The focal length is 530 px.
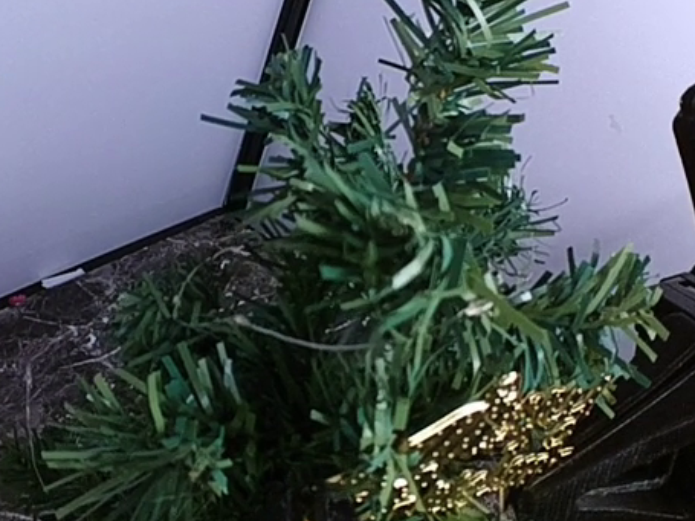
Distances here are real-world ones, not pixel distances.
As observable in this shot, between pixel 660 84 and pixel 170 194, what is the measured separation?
718 millimetres

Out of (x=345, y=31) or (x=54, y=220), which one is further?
(x=345, y=31)

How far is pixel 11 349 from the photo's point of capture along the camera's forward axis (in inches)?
18.71

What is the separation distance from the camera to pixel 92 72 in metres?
0.513

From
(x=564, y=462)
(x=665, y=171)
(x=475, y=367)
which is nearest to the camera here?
(x=475, y=367)

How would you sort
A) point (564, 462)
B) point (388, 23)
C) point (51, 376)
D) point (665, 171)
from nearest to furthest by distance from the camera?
point (564, 462) → point (51, 376) → point (665, 171) → point (388, 23)

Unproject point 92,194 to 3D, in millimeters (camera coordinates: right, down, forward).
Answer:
(-327, -83, 615)

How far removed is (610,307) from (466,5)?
3.02 inches

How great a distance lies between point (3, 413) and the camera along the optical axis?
0.413 metres

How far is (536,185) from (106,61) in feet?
1.903

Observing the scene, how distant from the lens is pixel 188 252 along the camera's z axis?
0.740 m

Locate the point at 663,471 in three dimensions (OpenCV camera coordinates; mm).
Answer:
(107, 71, 145)

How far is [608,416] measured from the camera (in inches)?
5.32

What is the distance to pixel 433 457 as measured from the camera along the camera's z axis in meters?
0.120

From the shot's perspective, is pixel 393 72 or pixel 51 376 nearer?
pixel 51 376

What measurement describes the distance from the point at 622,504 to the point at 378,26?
2.375ft

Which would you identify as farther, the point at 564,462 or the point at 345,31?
the point at 345,31

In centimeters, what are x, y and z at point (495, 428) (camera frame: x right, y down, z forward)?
(3.7, 4.1, 12.1)

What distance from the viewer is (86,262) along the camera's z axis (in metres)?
0.660

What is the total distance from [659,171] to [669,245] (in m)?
0.102

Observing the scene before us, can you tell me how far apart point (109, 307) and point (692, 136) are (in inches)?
24.07

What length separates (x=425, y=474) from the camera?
0.119 meters

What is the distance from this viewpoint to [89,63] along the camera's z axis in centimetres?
50.1
